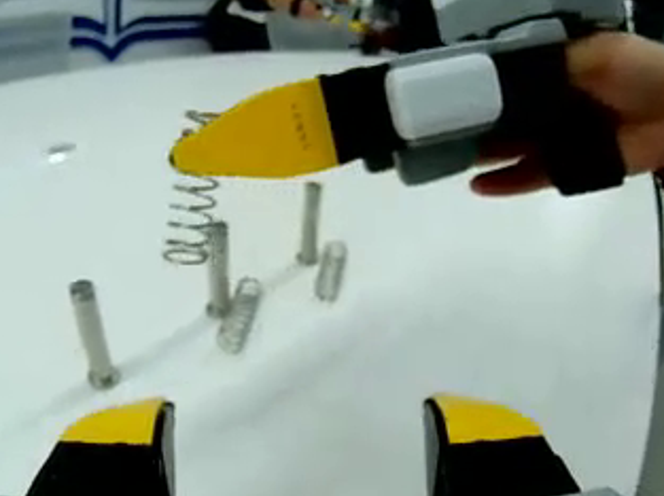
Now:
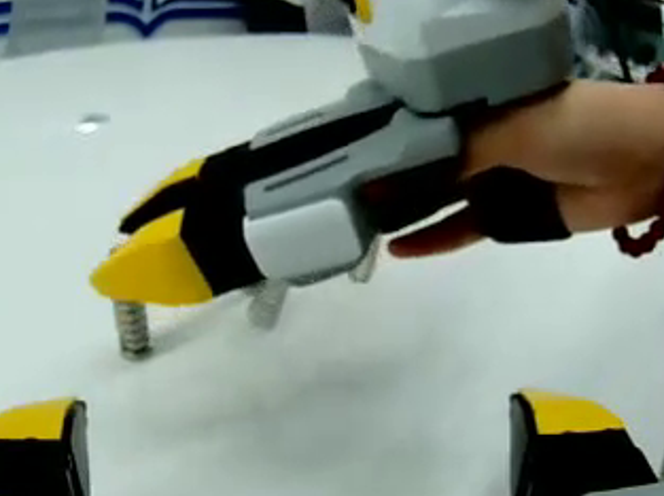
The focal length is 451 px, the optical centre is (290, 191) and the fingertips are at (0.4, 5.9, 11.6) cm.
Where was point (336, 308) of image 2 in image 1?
[307, 321]
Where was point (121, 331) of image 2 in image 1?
[89, 363]
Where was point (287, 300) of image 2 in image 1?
[256, 320]
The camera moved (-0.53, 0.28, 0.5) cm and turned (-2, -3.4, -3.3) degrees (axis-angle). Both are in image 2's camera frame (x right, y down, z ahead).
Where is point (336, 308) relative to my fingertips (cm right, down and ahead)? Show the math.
Match in image 1: (307, 321)
Lens distortion: small
With the camera's turn undone = (307, 321) rotated by (2, 3.4, 3.3) degrees = (327, 306)
Shift in x = 327 - 336 = -9 px, too small to triangulate
Depth ≈ 24.9 cm
Right of the camera ≈ 2.6 cm
Down from the camera ≈ 6.6 cm
Offset = (right, down, depth) - fingertips = (2.6, 6.6, 24.9) - (0.4, 5.9, 11.6) = (2.2, 0.7, 13.3) cm
Between the fingers? no
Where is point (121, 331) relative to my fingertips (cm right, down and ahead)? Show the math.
Match in image 1: (89, 363)
Lens distortion: too large to triangulate
Depth ≈ 19.4 cm
Right of the camera ≈ -7.9 cm
Down from the camera ≈ 6.6 cm
Offset = (right, down, depth) - fingertips = (-7.9, 6.6, 19.4) - (0.4, 5.9, 11.6) = (-8.3, 0.7, 7.8) cm
Between the fingers? no
